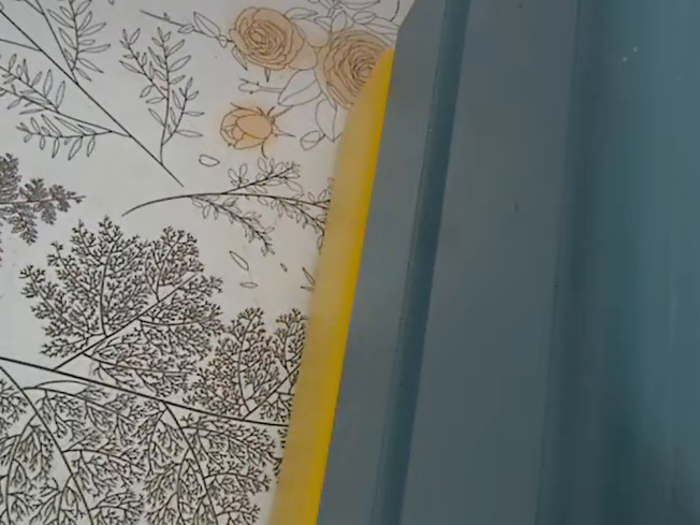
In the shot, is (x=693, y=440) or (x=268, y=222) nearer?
(x=693, y=440)

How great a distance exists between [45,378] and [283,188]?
0.101 metres

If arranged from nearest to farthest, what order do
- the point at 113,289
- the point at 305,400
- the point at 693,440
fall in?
the point at 693,440
the point at 305,400
the point at 113,289

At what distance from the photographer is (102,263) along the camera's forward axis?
0.298m

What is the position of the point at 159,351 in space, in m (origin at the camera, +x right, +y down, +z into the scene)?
(-0.062, 0.030, 0.296)

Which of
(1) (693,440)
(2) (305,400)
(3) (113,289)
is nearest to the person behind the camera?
(1) (693,440)

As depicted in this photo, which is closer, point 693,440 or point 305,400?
point 693,440

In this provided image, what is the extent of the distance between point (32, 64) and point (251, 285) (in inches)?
4.10

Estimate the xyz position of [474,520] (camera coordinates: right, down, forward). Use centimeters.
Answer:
(1.8, 3.5, 10.6)

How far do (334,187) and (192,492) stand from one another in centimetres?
11.8

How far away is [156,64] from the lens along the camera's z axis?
1.036 feet

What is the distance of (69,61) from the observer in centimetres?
30.8

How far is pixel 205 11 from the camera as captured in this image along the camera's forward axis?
325 millimetres

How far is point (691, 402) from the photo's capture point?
3.73 inches

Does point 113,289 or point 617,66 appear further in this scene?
point 113,289

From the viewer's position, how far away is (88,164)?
303 mm

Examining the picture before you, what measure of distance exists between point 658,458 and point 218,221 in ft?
0.803

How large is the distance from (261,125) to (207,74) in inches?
1.06

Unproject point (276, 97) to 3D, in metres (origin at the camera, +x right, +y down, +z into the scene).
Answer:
(-0.026, -0.065, 0.325)

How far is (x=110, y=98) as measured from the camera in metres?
0.309

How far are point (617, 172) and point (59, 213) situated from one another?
0.243 m

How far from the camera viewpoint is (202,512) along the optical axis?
0.949 ft

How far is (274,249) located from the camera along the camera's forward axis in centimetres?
31.2
